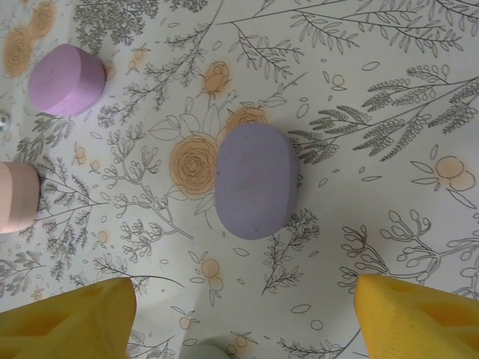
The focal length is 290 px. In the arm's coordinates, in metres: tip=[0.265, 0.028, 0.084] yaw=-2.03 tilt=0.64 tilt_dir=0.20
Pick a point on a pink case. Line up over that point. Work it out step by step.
Pink case: pixel (19, 179)
Spot straight below the gripper: (299, 249)
Gap right in the picture ≈ -0.220 m
Gap up in the picture ≈ 0.046 m
Picture right, in the arm's axes = (cos(yaw), sin(yaw)) = (cos(-2.03), sin(-2.03)) = (-0.443, -0.896)
Picture up, in the arm's axes = (-sin(yaw), cos(yaw)) = (0.896, -0.443)
Move = gap right × picture right + gap up × picture up = -0.220 × (-0.443, -0.896) + 0.046 × (0.896, -0.443) = (0.139, 0.177) m
Target = tip + move = (0.265, 0.028) + (0.139, 0.177) = (0.404, 0.205) m
Length of the move = √(0.139² + 0.177²) = 0.225 m
Lined up already (within 0.02 m)? 0.225 ≥ 0.02, so no
